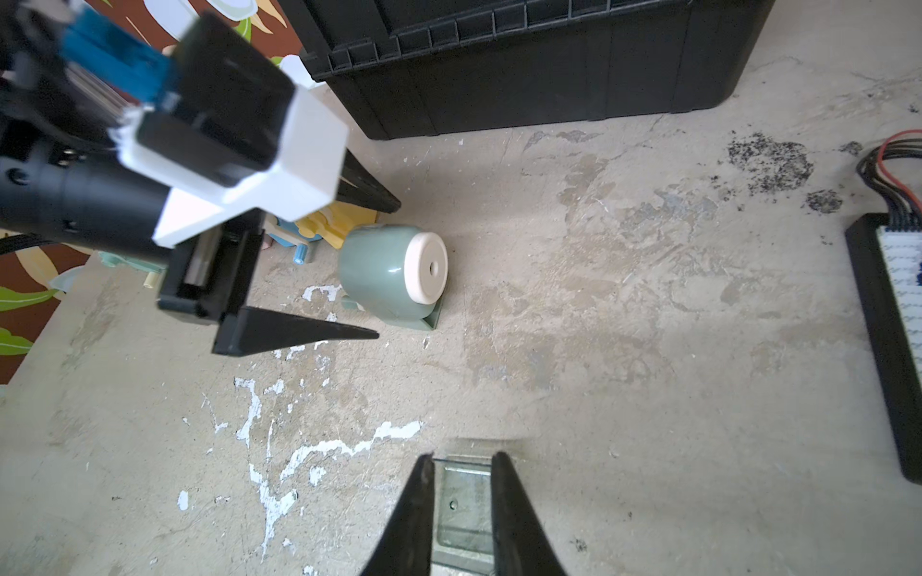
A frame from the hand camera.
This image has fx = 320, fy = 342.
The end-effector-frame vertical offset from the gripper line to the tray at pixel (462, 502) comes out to 13 centimetres down.
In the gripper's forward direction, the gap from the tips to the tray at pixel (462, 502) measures 7 centimetres.
